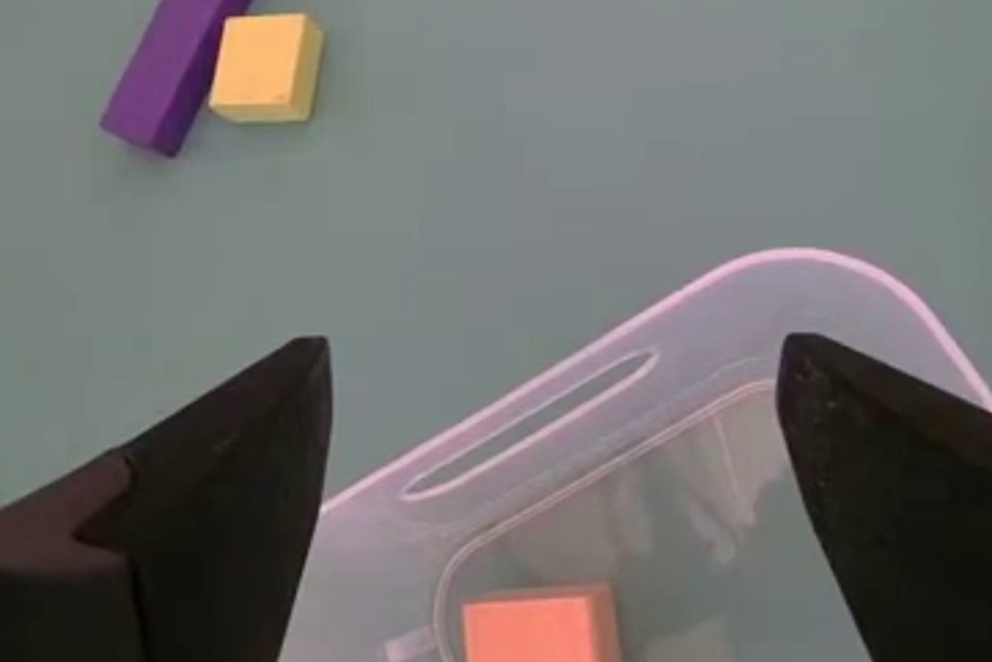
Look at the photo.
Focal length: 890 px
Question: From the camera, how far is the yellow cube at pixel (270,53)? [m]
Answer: 0.28 m

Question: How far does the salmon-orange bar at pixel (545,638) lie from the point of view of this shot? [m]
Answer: 0.19 m

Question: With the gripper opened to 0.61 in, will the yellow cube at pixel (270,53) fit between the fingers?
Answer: no

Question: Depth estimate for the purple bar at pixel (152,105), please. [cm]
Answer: 29 cm

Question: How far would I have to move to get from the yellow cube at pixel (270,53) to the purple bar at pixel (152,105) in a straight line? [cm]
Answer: 5 cm

